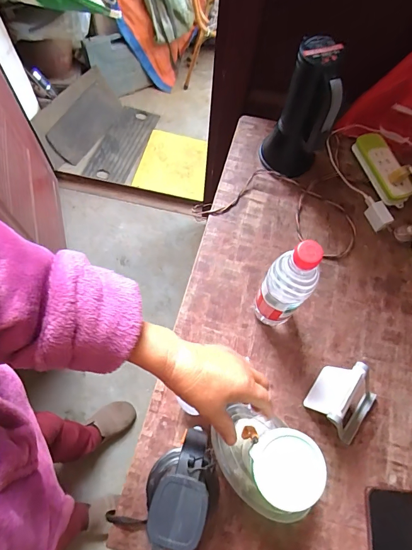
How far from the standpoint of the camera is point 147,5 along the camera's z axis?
1294 mm

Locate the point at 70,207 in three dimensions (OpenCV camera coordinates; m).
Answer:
(-0.530, -0.264, 1.395)

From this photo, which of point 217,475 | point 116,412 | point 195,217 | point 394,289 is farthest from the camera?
point 195,217

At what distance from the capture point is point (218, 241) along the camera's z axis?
647 millimetres

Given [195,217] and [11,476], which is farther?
[195,217]

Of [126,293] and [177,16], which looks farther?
[177,16]

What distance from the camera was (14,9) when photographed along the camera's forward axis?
1066 mm

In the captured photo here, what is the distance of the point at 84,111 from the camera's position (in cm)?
140.8

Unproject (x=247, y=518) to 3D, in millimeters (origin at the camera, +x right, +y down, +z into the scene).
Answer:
(57, 338, 496)

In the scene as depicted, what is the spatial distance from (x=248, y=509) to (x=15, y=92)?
1.432m

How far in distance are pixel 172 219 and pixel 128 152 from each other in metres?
0.344

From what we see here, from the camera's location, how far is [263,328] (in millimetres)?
593

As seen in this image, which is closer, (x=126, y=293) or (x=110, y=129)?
(x=126, y=293)

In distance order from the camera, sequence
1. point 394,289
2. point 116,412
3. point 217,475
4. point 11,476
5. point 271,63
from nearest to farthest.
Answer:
point 11,476, point 217,475, point 394,289, point 271,63, point 116,412

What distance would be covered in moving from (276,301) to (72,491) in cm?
98.0

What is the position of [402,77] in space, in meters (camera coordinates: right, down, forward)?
(0.372, -0.373, 0.675)

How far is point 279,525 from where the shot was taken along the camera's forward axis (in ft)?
1.629

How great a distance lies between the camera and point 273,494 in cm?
34.8

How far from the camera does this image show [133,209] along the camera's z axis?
137.6 cm

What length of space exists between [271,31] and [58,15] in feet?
2.476

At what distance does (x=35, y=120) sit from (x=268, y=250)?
3.827ft

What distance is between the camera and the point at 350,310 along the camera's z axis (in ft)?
2.007

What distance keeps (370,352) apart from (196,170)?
1.049 metres
